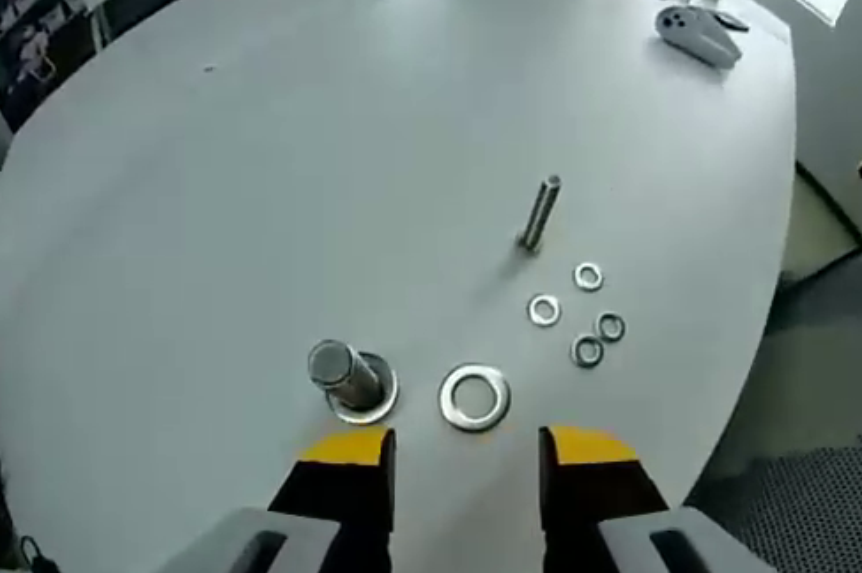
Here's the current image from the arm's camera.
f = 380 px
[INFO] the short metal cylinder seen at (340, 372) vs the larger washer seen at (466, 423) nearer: the short metal cylinder
